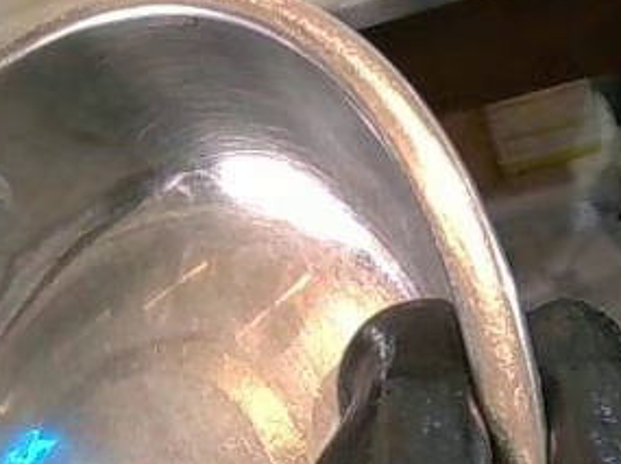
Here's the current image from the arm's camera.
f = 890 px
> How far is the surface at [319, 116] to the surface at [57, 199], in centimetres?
about 7.2 cm
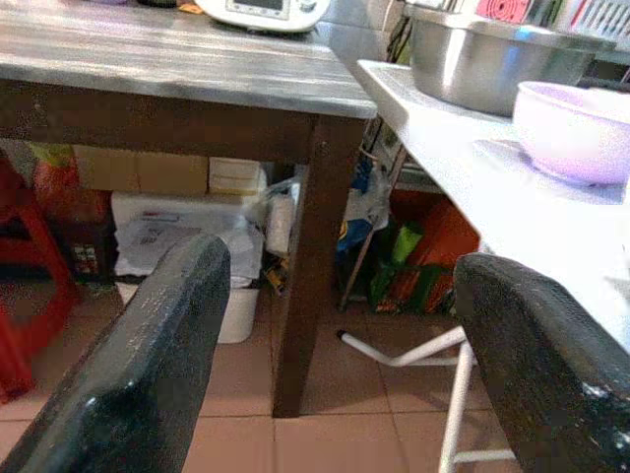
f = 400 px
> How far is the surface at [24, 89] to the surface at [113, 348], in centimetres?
about 50.3 cm
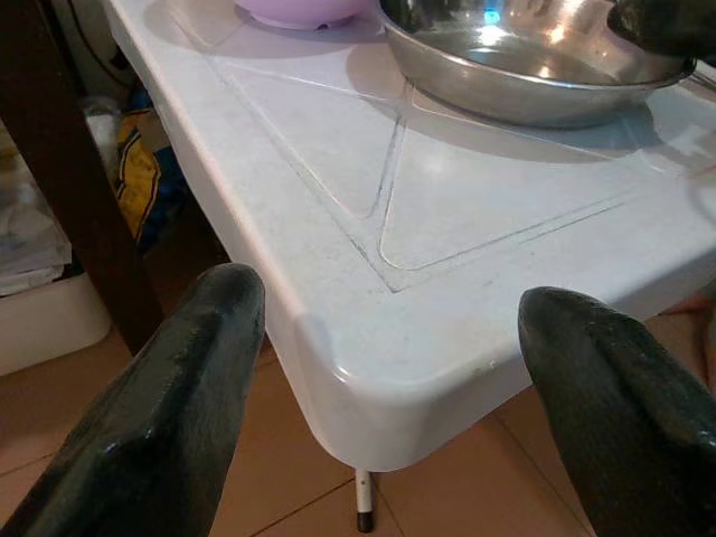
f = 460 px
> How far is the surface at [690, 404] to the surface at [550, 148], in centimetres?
about 17.2 cm
